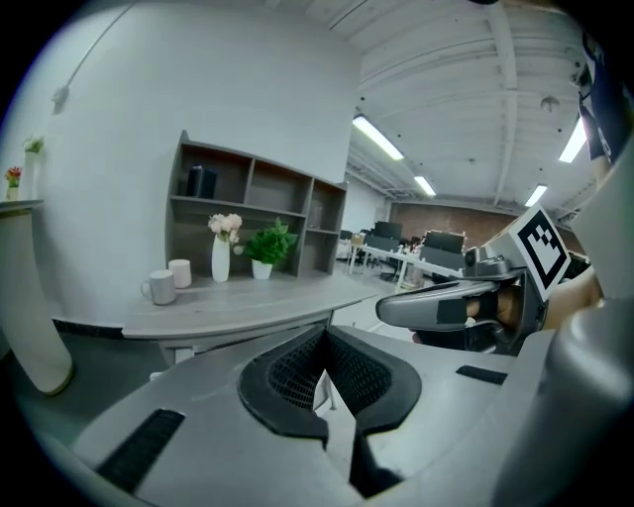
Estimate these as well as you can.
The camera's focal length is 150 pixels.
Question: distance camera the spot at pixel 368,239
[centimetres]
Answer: 322.7 centimetres

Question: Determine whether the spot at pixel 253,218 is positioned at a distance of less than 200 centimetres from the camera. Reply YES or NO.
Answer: YES

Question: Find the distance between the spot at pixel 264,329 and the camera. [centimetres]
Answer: 44.4 centimetres

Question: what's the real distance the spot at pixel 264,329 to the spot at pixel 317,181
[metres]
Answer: 0.767 metres

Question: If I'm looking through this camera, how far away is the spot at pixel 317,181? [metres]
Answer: 0.801 metres

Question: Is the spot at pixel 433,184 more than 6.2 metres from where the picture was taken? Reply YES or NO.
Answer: NO

